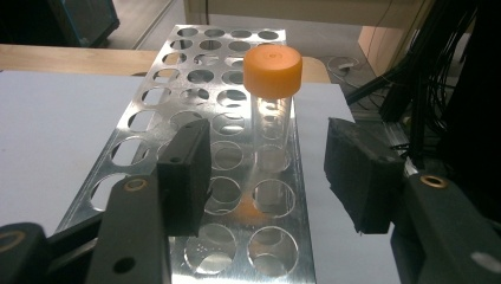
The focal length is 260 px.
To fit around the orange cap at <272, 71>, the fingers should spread 2 centimetres.
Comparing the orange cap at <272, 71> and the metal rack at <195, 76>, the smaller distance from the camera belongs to the orange cap.
